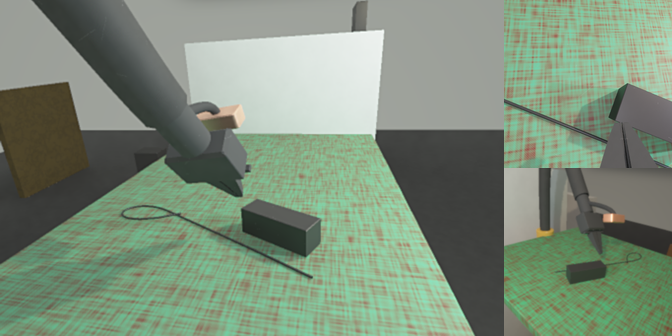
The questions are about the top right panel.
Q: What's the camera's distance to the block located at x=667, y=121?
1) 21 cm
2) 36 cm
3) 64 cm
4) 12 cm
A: 4
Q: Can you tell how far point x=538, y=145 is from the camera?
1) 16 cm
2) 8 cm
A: 1
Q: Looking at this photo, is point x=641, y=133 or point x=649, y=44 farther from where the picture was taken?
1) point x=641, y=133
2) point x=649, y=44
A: 2
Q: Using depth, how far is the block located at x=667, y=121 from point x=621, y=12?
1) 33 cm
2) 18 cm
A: 2
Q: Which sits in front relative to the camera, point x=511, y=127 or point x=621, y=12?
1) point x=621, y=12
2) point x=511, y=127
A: 2
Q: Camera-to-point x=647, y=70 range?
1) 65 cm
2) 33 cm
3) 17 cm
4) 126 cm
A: 3
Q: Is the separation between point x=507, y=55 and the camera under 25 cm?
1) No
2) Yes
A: 2
